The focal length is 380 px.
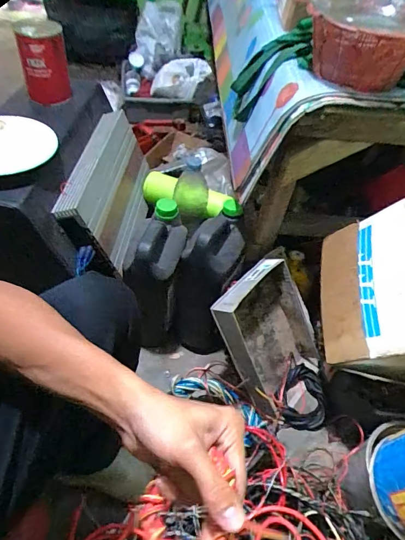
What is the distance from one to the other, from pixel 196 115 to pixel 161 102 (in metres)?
0.190

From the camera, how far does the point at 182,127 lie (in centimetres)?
152.6

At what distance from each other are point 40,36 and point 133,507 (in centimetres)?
99.7

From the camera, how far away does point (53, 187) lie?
736mm

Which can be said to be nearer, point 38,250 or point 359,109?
point 359,109

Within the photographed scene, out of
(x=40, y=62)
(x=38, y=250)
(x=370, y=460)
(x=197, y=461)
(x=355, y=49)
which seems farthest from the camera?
(x=40, y=62)

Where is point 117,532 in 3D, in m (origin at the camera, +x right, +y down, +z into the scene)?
(-0.149, 0.460, 0.667)

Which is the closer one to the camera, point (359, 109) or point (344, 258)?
point (359, 109)

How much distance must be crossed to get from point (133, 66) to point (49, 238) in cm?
142.2

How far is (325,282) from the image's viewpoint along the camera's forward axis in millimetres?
749

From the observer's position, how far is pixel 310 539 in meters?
0.613

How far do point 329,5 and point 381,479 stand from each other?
2.579 feet

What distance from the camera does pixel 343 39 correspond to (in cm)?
56.9

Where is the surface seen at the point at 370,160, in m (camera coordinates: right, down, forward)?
(0.407, -0.265, 0.922)

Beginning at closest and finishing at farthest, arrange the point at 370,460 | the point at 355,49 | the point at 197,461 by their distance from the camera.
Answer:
the point at 197,461
the point at 355,49
the point at 370,460

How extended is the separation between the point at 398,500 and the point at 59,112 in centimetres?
100.7

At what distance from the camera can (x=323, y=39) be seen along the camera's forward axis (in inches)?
23.56

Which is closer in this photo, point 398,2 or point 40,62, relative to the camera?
point 398,2

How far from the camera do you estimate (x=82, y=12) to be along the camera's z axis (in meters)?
2.295

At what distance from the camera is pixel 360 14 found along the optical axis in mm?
651

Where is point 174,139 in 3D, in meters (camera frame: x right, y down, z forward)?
(-0.113, -0.526, 1.530)

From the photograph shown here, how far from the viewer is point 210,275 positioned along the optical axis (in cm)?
80.2

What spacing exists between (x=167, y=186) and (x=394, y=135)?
556 millimetres
